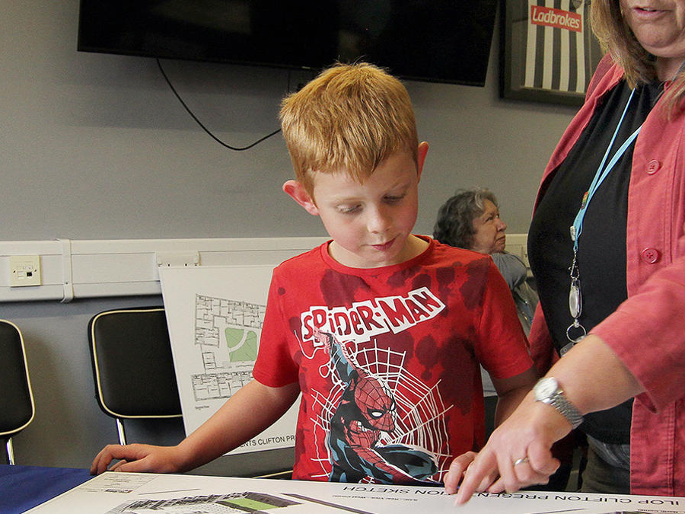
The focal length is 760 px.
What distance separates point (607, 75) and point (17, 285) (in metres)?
1.96

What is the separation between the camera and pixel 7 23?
246 cm

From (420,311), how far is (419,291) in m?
0.03

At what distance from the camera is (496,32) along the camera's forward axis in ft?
11.0

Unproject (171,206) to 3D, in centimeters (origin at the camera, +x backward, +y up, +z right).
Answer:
(-273, 18, -60)

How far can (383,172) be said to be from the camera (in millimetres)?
1001

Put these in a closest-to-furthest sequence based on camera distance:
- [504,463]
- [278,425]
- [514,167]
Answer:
[504,463] → [278,425] → [514,167]

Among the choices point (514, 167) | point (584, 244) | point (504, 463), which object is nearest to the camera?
point (504, 463)

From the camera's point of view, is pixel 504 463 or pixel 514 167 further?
pixel 514 167

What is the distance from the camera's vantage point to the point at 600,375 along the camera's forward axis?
2.26ft

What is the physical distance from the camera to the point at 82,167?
2.58 m

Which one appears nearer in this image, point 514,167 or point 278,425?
point 278,425

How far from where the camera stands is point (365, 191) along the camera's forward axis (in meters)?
0.99

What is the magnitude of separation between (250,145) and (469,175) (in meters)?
1.04

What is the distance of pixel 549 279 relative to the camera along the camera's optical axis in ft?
3.64

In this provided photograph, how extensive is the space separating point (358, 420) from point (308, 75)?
6.83 feet

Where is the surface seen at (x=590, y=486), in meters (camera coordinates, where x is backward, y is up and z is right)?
(-1.12, -0.34, 0.37)

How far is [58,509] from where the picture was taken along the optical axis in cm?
88

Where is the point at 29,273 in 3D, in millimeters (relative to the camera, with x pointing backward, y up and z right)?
(-2464, -53, -990)

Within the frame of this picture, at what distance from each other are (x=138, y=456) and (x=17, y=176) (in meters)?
1.65

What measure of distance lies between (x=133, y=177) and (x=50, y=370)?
70cm

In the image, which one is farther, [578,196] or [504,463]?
[578,196]

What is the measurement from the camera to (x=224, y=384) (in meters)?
2.55
